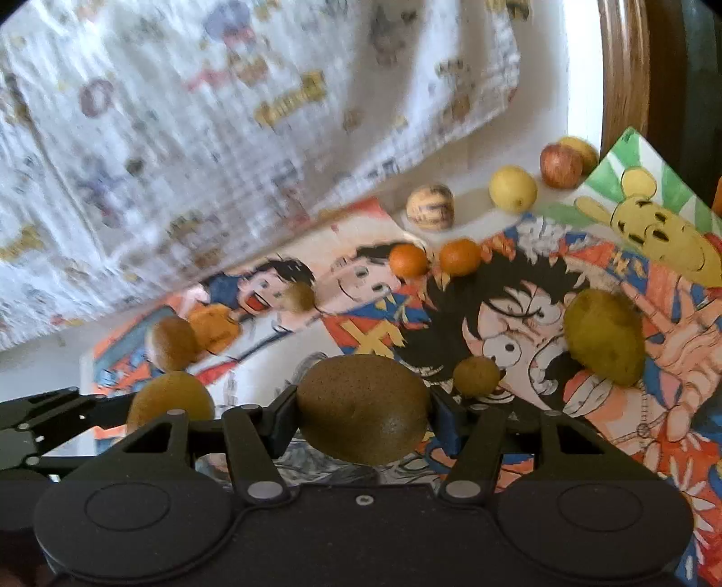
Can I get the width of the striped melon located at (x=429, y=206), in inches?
2.0in
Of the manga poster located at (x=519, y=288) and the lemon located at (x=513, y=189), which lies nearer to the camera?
The manga poster
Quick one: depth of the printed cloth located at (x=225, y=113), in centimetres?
23.0cm
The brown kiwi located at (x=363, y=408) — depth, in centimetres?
11.4cm
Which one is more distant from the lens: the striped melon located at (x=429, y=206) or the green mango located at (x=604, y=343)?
The striped melon
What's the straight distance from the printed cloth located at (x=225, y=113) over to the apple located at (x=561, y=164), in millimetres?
397mm
